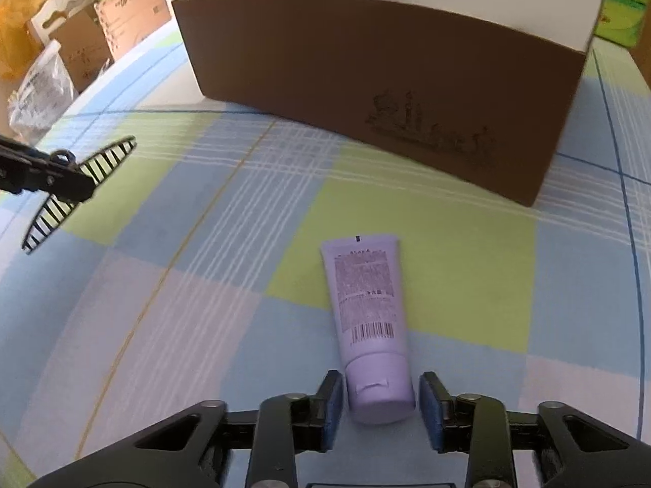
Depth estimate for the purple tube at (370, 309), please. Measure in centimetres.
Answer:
15.3 cm
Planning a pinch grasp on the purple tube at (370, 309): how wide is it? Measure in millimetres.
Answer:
28 mm
